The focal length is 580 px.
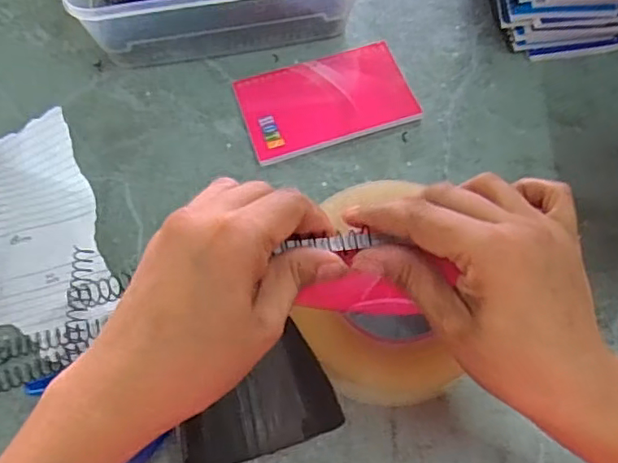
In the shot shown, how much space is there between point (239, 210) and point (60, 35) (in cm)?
38.2

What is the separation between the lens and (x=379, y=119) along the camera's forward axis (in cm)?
44.7

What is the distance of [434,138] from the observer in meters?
0.443

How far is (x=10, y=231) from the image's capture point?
1.352ft

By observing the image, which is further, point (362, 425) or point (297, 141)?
point (297, 141)

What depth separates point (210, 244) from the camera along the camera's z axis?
0.684 ft

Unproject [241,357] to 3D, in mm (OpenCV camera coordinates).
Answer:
(-25, 47, 213)

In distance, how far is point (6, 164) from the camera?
1.420 ft

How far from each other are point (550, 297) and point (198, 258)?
132 mm

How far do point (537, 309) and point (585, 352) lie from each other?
0.027m

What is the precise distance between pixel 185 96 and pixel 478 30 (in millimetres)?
255

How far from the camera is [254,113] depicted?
0.450 metres

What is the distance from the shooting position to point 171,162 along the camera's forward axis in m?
0.440

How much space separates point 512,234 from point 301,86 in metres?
0.281

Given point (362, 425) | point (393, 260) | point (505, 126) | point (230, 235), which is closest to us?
point (230, 235)

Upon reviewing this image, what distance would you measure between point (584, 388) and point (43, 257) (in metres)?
0.349

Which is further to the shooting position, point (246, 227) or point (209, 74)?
point (209, 74)

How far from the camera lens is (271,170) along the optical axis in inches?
17.08

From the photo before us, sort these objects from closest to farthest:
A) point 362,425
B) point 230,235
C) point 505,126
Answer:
point 230,235 → point 362,425 → point 505,126

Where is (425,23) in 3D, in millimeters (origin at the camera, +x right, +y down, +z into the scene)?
(101, -180, 499)

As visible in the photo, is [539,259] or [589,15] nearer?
[539,259]

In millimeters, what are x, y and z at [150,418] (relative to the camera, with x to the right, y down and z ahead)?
(-55, 65, 199)

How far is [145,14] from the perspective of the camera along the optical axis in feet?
1.405
